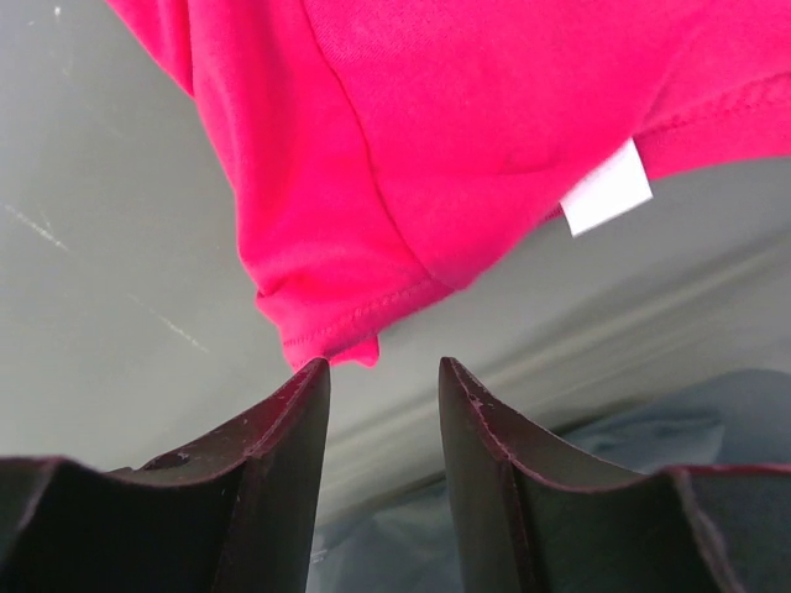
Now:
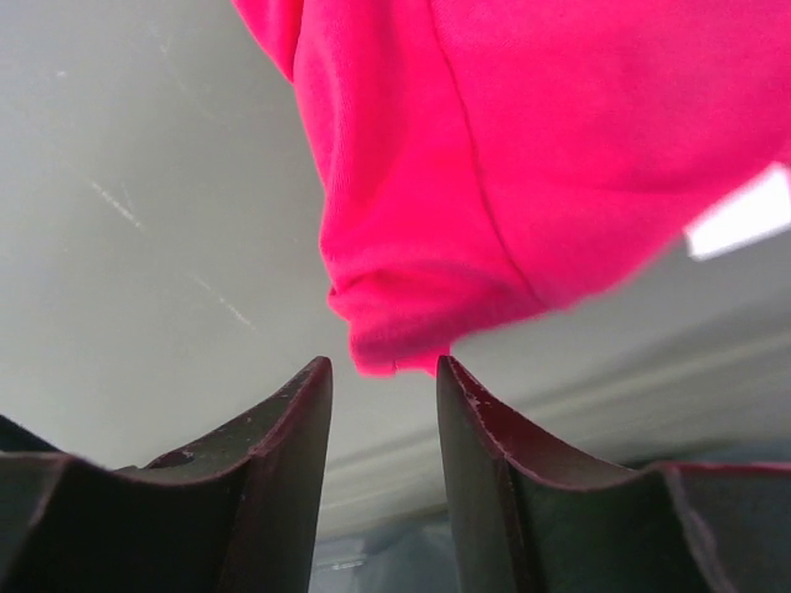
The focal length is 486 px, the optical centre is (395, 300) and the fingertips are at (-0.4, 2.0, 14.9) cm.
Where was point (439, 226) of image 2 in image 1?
[346, 225]
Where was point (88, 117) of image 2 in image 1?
out of view
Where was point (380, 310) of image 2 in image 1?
[306, 310]
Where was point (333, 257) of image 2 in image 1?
[252, 263]
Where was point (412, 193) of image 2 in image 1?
[318, 196]
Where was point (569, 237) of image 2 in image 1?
[457, 223]
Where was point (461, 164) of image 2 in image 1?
[361, 166]
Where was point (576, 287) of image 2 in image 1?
[471, 268]
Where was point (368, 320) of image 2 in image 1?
[297, 320]
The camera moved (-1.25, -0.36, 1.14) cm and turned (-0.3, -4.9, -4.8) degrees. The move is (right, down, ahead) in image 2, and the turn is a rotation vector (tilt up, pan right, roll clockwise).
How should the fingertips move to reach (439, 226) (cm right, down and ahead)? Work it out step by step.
Same point in image 1: (346, 225)
Lens distortion: small
Corrected for the turn = (346, 225) rotated by (0.3, 4.9, 4.8) degrees = (394, 221)
Shift in x = 394 - 439 = -45 px
Pixels from centre = 394 - 395 = -1 px
Depth = (focal length * move right - pixels from centre * move ahead) / shift = (486 * (-1.25) - (-1) * 1.14) / (-45) = (-607.5 - (-1.14)) / (-45) = -606.36 / (-45) = 13.5 cm
Right of the camera = (x - centre x) * depth / focal length = (439 - 395) * 13.5 / 486 = 1.2 cm
Down from the camera = (y - centre y) * depth / focal length = (226 - 300) * 13.5 / 486 = -2.1 cm
From the fingertips = (right, down, depth) - fingertips = (1.2, -2.1, 13.5) - (-0.4, 2.0, 14.9) = (1.6, -4.1, -1.4) cm
Between the fingers? no
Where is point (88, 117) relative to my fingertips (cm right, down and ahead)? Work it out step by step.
Same point in image 1: out of view, so can't triangulate
Depth by eye: about 15.0 cm
Right of the camera = (x - centre x) * depth / focal length = (88 - 395) * 15.0 / 486 = -9.5 cm
Down from the camera = (y - centre y) * depth / focal length = (117 - 300) * 15.0 / 486 = -5.6 cm
From the fingertips = (right, down, depth) - fingertips = (-9.5, -5.6, 15.0) - (-0.4, 2.0, 14.9) = (-9.1, -7.6, 0.1) cm
Between the fingers? no
